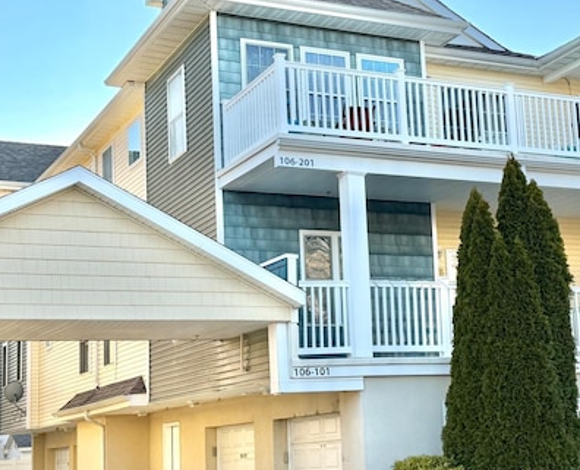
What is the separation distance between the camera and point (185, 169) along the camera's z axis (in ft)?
59.4

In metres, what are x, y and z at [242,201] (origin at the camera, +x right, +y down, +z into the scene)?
(-0.74, -0.52, 16.54)

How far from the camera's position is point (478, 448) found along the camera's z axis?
44.0 feet

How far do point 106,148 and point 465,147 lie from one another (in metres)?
9.67

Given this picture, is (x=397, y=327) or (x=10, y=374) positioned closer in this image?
(x=397, y=327)

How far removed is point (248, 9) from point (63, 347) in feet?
37.6

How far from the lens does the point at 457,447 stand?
45.1 feet

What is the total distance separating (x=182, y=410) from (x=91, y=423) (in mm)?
3263

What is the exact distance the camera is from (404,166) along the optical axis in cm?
1554

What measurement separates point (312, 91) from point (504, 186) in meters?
3.15

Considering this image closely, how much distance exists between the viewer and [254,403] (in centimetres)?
1722

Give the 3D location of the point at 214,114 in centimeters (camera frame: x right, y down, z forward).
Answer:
(-117, -187, 1665)

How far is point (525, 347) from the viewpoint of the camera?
520 inches

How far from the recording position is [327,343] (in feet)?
50.6

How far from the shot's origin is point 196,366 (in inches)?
672

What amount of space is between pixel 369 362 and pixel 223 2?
619 cm

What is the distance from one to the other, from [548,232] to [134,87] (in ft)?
30.3

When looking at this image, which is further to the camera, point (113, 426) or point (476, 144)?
point (113, 426)

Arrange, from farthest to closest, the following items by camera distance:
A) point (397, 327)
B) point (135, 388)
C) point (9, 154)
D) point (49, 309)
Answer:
1. point (9, 154)
2. point (135, 388)
3. point (397, 327)
4. point (49, 309)

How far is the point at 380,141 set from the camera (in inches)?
614

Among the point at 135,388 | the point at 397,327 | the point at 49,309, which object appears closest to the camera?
the point at 49,309

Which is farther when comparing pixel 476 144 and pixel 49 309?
pixel 476 144

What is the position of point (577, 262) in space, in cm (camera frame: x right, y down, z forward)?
(532, 51, 1942)
